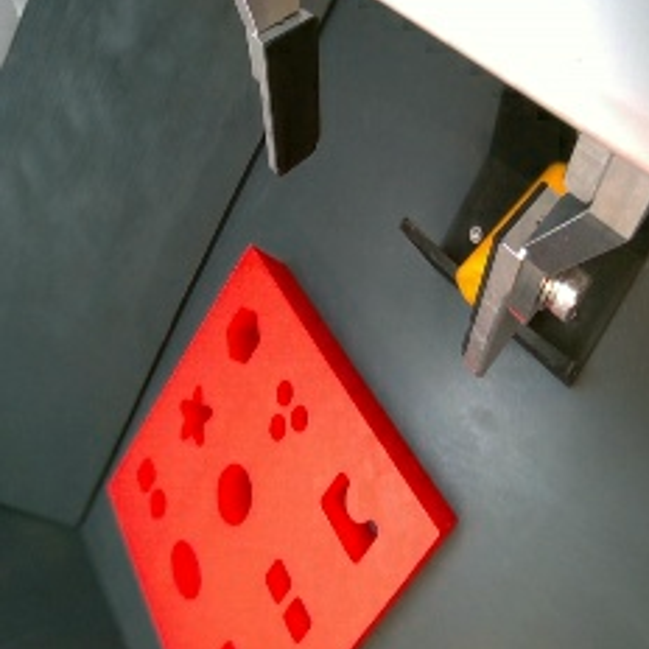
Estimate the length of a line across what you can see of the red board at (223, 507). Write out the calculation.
Actual size ~ 24.6 cm
Edge pixels: (135, 567), (376, 404)
Apparent size = sqrt((376 - 135)**2 + (567 - 404)**2) = 291 px
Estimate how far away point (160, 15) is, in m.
0.39
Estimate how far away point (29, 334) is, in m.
0.44
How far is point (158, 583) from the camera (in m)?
0.37
